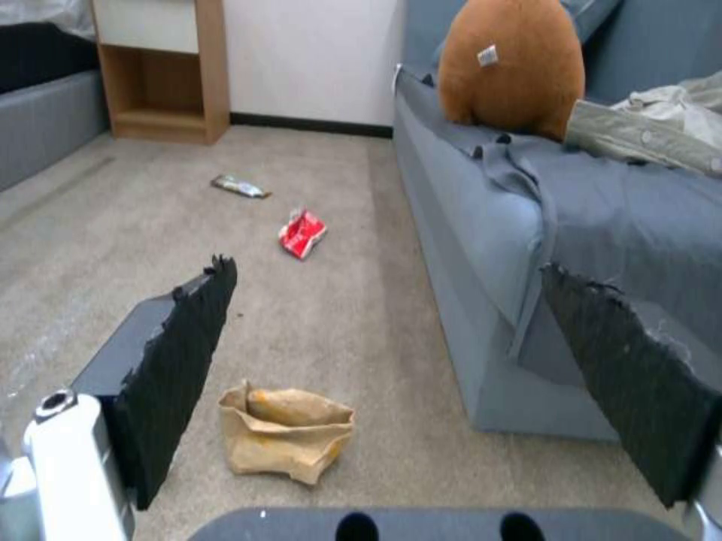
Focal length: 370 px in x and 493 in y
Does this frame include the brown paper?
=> yes
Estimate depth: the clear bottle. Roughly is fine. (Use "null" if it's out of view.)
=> null
